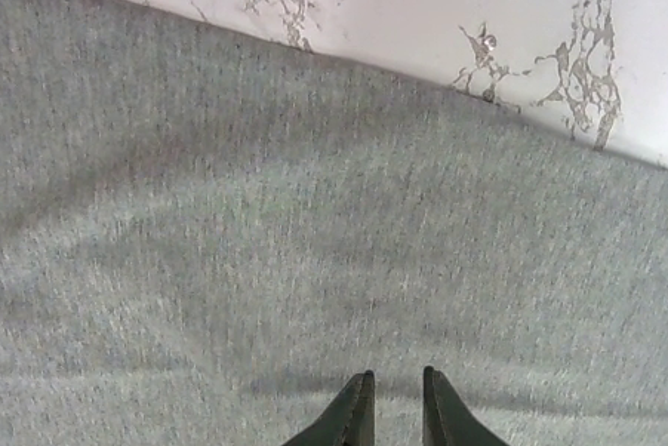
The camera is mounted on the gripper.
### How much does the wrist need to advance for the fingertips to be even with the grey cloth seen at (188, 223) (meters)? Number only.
0.072

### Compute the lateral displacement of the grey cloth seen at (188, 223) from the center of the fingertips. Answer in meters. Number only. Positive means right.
-0.073

